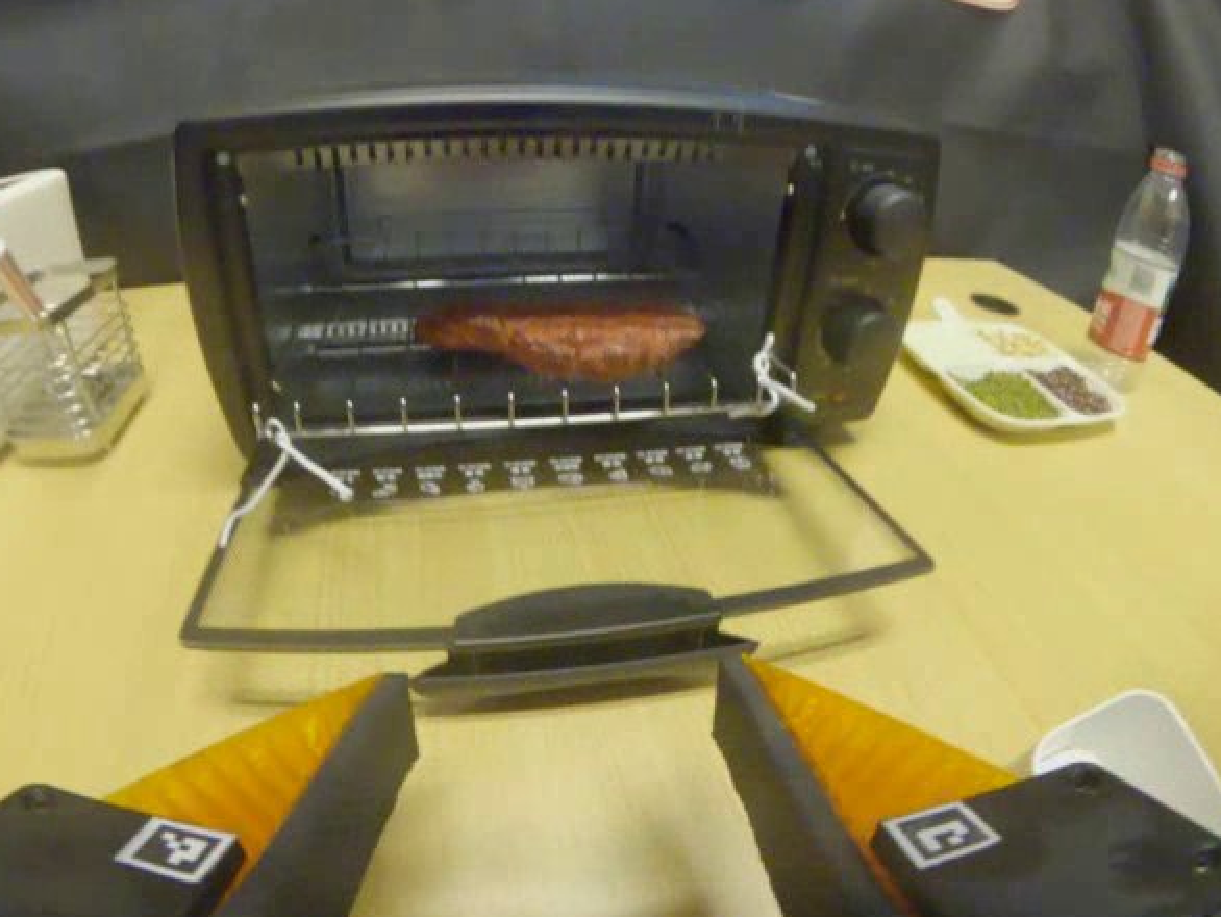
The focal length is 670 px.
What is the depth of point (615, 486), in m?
0.336
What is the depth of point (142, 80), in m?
0.494
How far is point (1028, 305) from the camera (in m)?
0.589
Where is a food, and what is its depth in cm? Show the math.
Pixel: (563, 336)
Opposite edges: (428, 347), (699, 341)
Span in the image = sqrt((699 - 428)^2 + (347 - 341)^2) = 271 px
Real span ≈ 13.4 cm
Distance from the camera = focal length * real span / span in the image = 670 * 13.4 / 271 = 33.1 cm
